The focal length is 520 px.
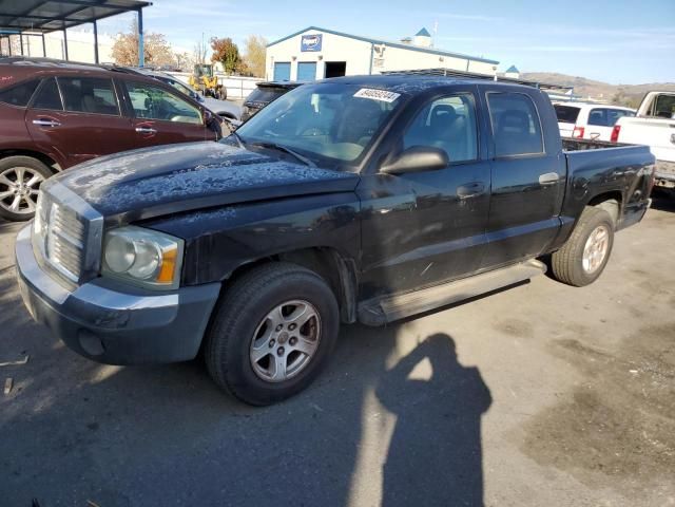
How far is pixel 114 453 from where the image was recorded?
8.38ft

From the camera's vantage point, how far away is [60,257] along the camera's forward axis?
107 inches

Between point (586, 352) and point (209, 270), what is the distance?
2.98 m

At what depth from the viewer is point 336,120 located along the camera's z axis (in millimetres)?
3607

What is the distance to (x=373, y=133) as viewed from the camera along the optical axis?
131 inches

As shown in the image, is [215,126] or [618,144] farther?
[215,126]

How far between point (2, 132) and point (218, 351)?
14.7ft

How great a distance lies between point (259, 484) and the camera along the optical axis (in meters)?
2.43

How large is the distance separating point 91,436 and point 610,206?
5023 millimetres

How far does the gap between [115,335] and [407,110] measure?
7.26ft

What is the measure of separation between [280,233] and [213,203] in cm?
38

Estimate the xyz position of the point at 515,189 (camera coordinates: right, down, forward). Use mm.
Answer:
(1360, -488, 3990)

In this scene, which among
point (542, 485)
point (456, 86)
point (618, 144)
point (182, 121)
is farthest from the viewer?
point (182, 121)

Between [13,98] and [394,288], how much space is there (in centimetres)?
486

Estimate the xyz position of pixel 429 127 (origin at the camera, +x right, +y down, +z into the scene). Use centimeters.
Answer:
(64, -87, 359)

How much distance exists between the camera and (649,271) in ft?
19.8

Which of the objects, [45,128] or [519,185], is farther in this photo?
[45,128]

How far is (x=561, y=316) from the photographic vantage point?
4.59 metres

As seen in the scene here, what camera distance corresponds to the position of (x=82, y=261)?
253cm

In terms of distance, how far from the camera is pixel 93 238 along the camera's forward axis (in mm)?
2484

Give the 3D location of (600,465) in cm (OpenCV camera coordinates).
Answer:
(138, 111, 274)

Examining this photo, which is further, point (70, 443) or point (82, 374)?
point (82, 374)

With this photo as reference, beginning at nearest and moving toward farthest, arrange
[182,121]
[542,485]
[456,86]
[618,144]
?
[542,485] < [456,86] < [618,144] < [182,121]
